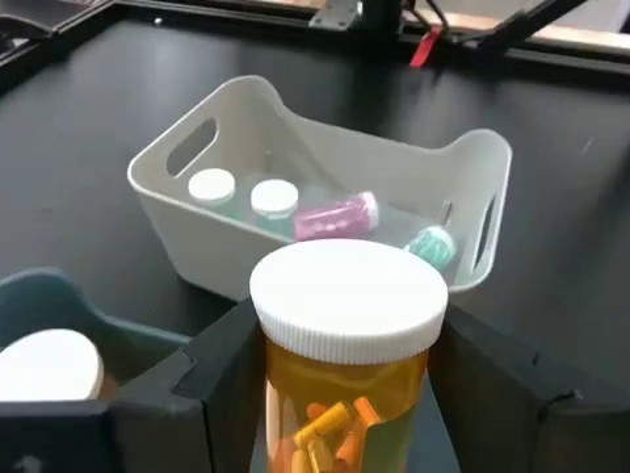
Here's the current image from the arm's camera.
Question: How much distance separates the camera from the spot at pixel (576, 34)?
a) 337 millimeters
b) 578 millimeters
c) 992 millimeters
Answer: b) 578 millimeters

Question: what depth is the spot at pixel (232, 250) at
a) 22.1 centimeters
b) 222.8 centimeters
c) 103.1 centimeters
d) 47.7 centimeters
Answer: a) 22.1 centimeters

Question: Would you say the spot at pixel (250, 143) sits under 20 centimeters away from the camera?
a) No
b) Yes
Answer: a) No

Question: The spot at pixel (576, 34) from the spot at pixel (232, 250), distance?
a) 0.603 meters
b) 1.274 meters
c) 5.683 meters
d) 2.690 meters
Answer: a) 0.603 meters

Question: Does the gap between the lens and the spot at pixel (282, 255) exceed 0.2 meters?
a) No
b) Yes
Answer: a) No

